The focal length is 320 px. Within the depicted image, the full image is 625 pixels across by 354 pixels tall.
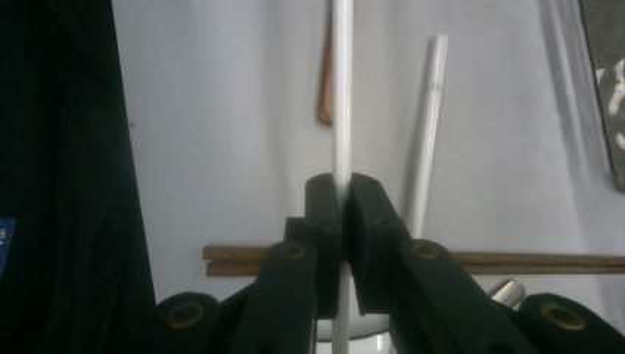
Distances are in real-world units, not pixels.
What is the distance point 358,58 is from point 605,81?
0.14 metres

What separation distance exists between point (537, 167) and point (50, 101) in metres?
0.31

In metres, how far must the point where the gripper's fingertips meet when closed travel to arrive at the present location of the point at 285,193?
0.07

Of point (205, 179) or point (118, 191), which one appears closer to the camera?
point (205, 179)

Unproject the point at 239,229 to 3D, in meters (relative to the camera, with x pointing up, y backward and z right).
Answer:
(-0.028, -0.174, -0.039)

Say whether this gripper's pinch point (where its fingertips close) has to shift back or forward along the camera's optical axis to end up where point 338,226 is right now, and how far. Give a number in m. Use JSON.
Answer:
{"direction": "back", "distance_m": 0.036}

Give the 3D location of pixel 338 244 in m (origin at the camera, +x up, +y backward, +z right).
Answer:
(-0.016, -0.074, 0.006)

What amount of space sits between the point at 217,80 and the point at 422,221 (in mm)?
138

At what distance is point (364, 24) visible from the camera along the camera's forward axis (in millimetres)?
181

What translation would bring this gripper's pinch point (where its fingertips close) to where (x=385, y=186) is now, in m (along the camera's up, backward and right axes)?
(0.001, -0.067, 0.032)

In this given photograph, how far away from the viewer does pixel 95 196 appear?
0.21m

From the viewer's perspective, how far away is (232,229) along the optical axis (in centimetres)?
17.4

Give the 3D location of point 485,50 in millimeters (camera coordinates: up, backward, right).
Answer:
(73, -185, 101)

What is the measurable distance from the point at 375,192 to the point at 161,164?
131 mm

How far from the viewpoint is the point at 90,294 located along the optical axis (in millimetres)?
211

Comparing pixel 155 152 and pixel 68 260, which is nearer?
pixel 155 152

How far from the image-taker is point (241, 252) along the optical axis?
0.17 meters

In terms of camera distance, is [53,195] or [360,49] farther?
[53,195]

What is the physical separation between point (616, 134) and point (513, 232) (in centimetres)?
7.7

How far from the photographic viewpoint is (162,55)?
0.17 meters

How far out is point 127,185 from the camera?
8.31 inches

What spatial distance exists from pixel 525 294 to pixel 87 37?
0.33 meters

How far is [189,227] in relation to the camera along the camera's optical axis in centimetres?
17.3

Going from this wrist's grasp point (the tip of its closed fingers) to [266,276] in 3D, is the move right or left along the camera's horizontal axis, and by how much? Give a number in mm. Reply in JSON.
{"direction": "left", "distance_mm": 18}

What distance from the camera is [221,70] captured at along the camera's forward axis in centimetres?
17.6
